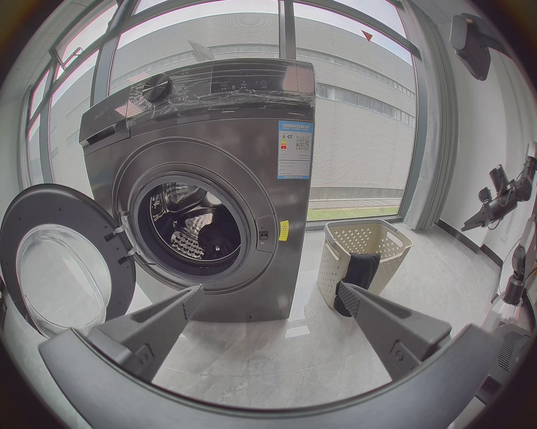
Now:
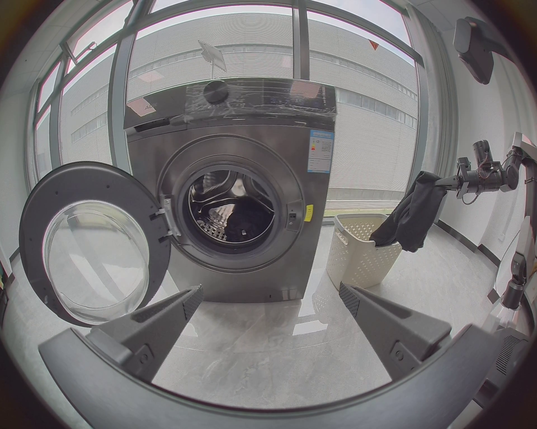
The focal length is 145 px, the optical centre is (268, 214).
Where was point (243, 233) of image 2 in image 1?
[217, 248]
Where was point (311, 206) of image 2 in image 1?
[286, 222]
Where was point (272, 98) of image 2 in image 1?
[223, 84]
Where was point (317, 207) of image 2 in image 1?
[296, 220]
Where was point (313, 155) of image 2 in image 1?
[284, 156]
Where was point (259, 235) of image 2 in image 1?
[232, 253]
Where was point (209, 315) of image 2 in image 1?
[187, 333]
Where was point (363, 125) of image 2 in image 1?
[357, 121]
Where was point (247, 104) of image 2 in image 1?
[191, 97]
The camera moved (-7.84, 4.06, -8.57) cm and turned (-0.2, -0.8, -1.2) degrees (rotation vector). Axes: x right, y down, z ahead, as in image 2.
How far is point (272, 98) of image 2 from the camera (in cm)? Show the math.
Same point in image 1: (223, 84)
Lens distortion: too large to triangulate
Depth ~ 27.7 cm
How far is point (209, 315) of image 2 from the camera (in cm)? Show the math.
Same point in image 1: (187, 333)
Lens distortion: too large to triangulate
Depth ~ 54.8 cm
